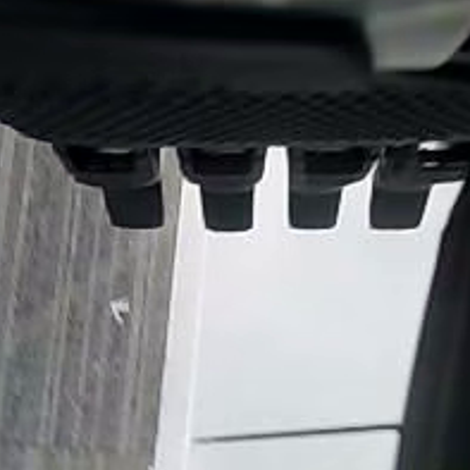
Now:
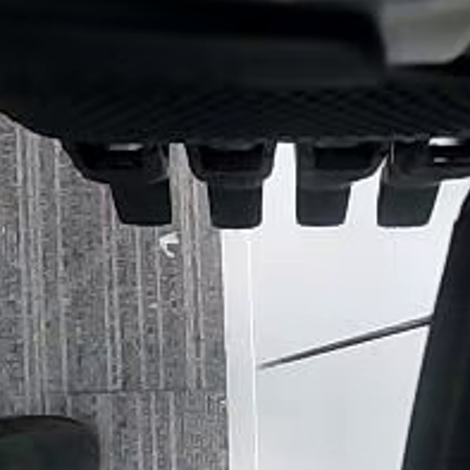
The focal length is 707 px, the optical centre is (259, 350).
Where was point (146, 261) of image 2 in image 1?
[95, 323]
